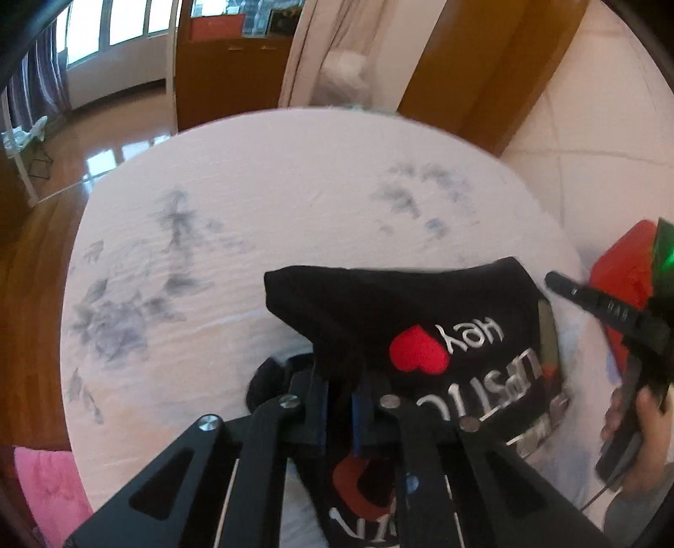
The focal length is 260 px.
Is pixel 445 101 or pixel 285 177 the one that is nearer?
pixel 285 177

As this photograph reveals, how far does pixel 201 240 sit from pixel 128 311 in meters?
0.080

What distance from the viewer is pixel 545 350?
15.2 cm

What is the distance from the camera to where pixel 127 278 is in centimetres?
14.7

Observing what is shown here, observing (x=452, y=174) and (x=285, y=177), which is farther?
(x=452, y=174)

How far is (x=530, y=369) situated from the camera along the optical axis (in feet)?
0.463

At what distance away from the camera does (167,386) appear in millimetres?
123

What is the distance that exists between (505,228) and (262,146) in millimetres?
356

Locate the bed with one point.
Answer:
(253,177)

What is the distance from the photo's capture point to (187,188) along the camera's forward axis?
20.6 centimetres

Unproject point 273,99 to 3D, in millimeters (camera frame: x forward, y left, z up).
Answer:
(1042, 322, 944)

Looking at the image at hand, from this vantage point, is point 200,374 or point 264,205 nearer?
point 200,374

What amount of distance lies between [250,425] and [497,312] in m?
0.176

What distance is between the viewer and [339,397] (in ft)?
0.320

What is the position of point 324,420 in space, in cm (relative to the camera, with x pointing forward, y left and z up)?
(7.6, 0.4, -4.4)

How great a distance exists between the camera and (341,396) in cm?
9.8

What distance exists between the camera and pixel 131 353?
124 millimetres

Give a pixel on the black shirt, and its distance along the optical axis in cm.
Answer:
(442, 312), 15.2 cm

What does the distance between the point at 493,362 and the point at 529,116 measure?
2.687 feet
